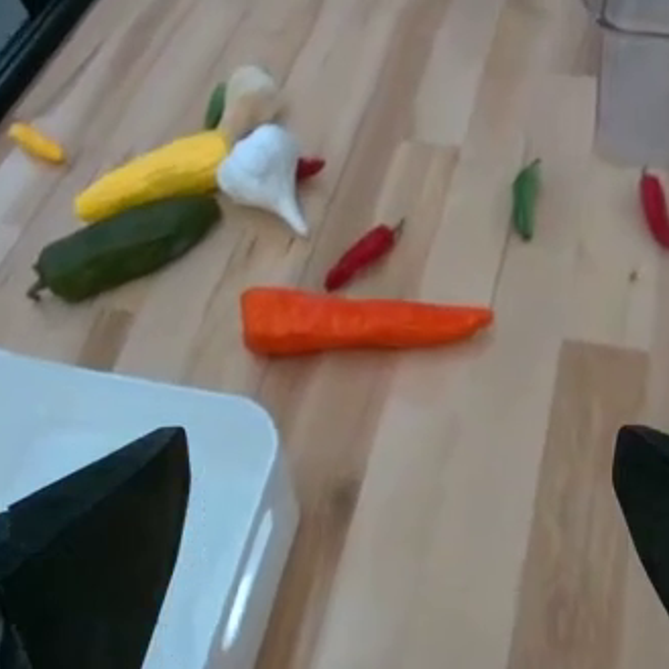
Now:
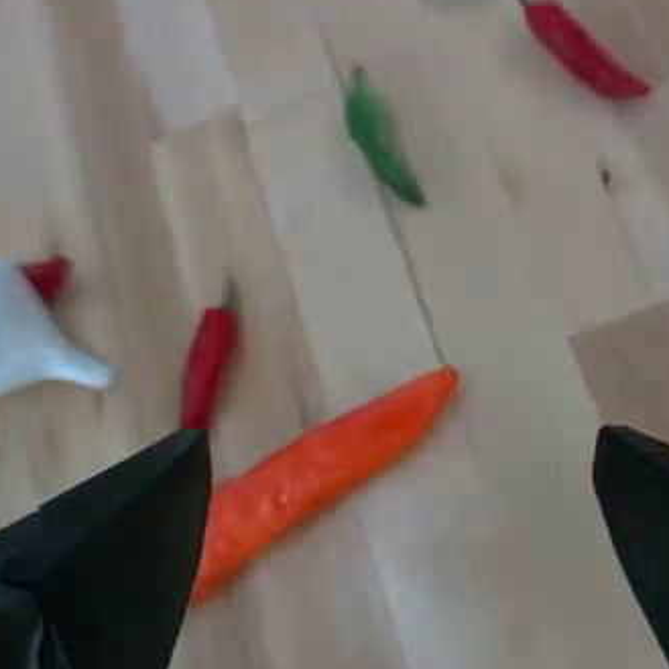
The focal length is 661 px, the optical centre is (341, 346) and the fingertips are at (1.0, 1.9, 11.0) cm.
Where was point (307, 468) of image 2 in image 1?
[387, 316]
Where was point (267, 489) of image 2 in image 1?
[361, 312]
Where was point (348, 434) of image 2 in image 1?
[419, 313]
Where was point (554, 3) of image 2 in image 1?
[658, 182]
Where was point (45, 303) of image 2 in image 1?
[296, 179]
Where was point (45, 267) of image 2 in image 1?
[312, 162]
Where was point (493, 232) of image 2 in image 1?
[556, 272]
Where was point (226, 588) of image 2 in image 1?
[302, 357]
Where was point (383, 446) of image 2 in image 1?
[433, 330]
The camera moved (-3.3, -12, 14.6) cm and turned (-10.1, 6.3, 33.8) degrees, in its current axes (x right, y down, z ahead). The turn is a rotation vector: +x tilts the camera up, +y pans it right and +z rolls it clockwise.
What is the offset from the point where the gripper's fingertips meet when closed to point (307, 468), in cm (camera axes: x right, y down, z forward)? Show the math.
Match in image 1: (387, 316)
Lens distortion: small
With the camera's turn undone = (387, 316) rotated by (10.1, -6.3, -33.8) degrees = (259, 204)
Disparity in y = 204 - 468 = -264 px
Pixels from centre = 204 - 346 = -142 px
Depth = (focal length · move down - pixels from centre · move ahead) / disparity = (661 · (-12) - (-142) · 14.6) / (-264) = (-7932 - (-2073.2)) / (-264) = -5858.8 / (-264) = 22.2 cm
Right of the camera = (x - centre x) · depth / focal length = (307 - 341) · 22.2 / 661 = -1.1 cm
Down from the camera = (y - centre y) · depth / focal length = (468 - 346) · 22.2 / 661 = 4.1 cm
From the fingertips = (right, down, depth) - fingertips = (-1.1, 4.1, 22.2) - (1.0, 1.9, 11.0) = (-2.1, 2.2, 11.2) cm
Is that point where the fingertips would close? no
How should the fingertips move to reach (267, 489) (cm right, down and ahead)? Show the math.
Match in image 1: (361, 312)
Lens distortion: small
With the camera's turn undone = (361, 312) rotated by (10.1, -6.3, -33.8) degrees = (235, 215)
Disparity in y = 215 - 489 = -274 px
Pixels from centre = 215 - 346 = -131 px
Depth = (focal length · move down - pixels from centre · move ahead) / disparity = (661 · (-12) - (-131) · 14.6) / (-274) = (-7932 - (-1912.6)) / (-274) = -6019.4 / (-274) = 22.0 cm
Right of the camera = (x - centre x) · depth / focal length = (267 - 341) · 22.0 / 661 = -2.5 cm
Down from the camera = (y - centre y) · depth / focal length = (489 - 346) · 22.0 / 661 = 4.8 cm
From the fingertips = (right, down, depth) - fingertips = (-2.5, 4.8, 22.0) - (1.0, 1.9, 11.0) = (-3.5, 2.9, 11.0) cm
Is that point where the fingertips would close? no
